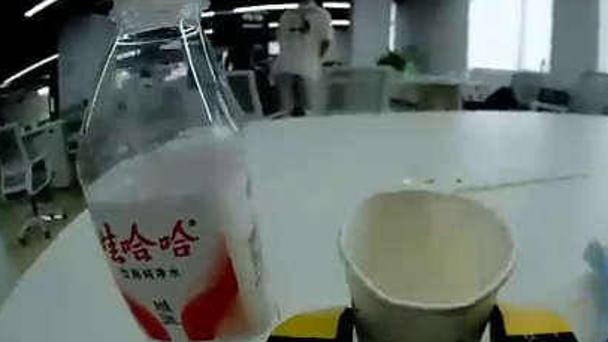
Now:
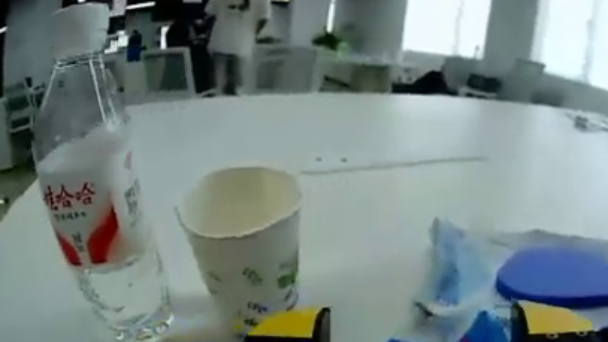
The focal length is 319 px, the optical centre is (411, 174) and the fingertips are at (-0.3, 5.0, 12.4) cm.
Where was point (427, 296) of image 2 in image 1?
out of view
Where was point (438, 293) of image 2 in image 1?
out of view
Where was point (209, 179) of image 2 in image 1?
[366, 208]
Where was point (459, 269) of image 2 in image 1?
out of view
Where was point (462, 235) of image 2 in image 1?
out of view
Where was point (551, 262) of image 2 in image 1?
out of view
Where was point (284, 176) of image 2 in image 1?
[459, 200]
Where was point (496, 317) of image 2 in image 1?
out of view
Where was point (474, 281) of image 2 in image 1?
out of view
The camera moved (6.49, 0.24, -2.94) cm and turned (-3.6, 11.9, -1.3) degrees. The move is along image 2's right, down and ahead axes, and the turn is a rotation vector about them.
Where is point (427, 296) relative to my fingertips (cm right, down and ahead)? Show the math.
In image 1: out of view, so can't triangulate
Estimated depth ≈ 18.1 cm
Right of the camera ≈ 0.9 cm
Down from the camera ≈ 7.3 cm
From the fingertips = (right, down, depth) − fingertips = (0.9, 7.3, 18.1) − (-0.3, 5.0, 12.4) = (1.2, 2.3, 5.7) cm
Between the fingers? no
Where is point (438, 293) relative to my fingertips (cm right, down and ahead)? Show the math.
In image 1: out of view, so can't triangulate
Estimated depth ≈ 18.4 cm
Right of the camera ≈ 1.6 cm
Down from the camera ≈ 7.2 cm
From the fingertips = (right, down, depth) − fingertips = (1.6, 7.2, 18.4) − (-0.3, 5.0, 12.4) = (1.9, 2.2, 6.0) cm
Between the fingers? no
